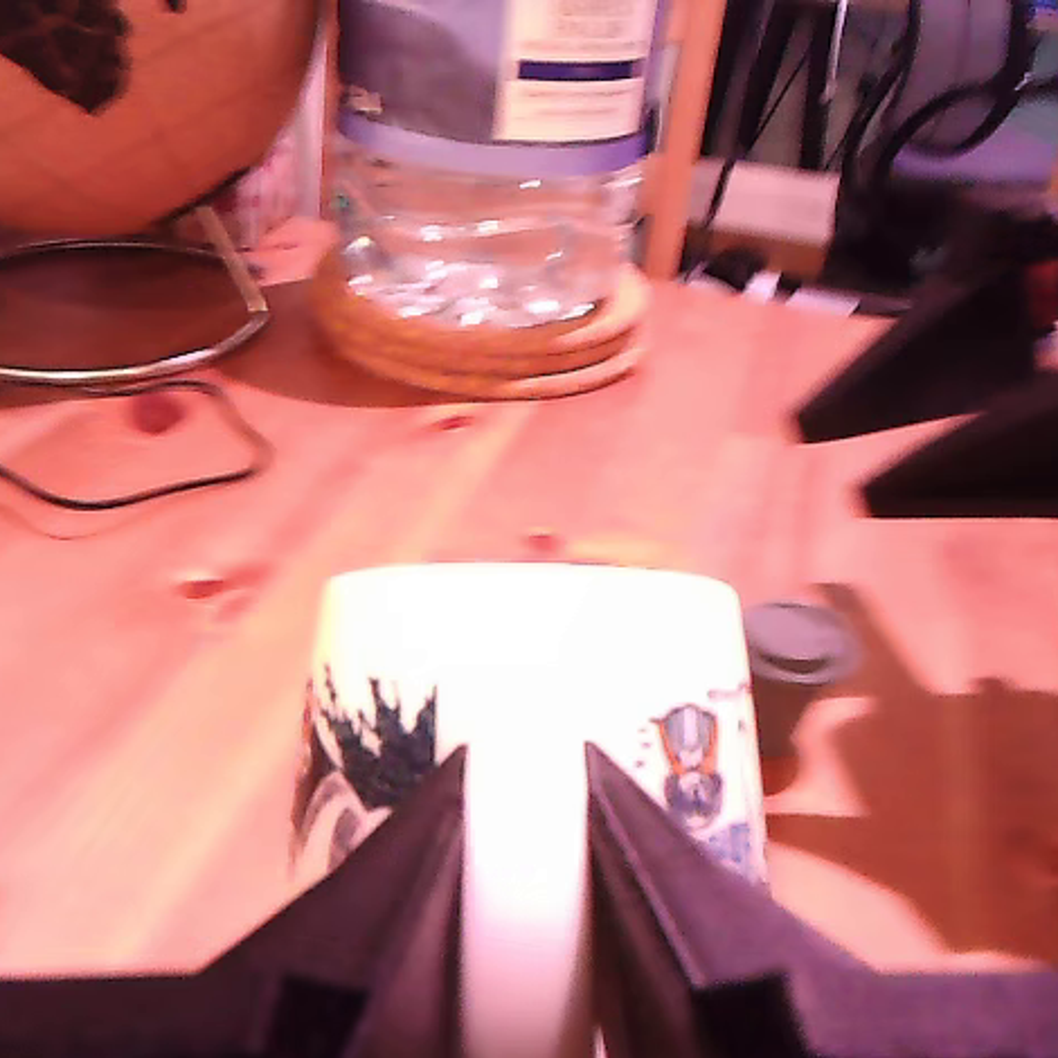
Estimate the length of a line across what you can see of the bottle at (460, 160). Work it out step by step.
Actual size ≈ 14.5 cm
Edge pixels: (337, 156), (641, 166)
Size in pixels = √((641 - 337)² + (166 - 156)²) = 304 px
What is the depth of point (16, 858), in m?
0.266
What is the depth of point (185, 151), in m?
0.454
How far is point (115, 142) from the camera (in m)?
0.433
